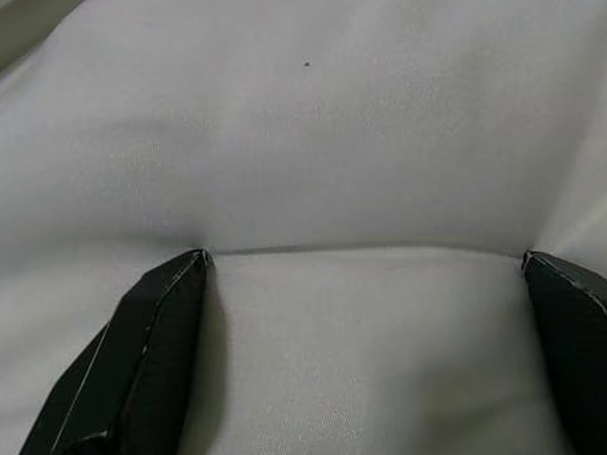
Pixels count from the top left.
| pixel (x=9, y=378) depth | 10 cm. |
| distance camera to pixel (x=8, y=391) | 10 cm. |
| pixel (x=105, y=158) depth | 10 cm. |
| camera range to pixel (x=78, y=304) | 10 cm. |
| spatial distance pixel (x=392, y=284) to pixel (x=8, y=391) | 8 cm. |
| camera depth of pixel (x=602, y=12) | 10 cm. |
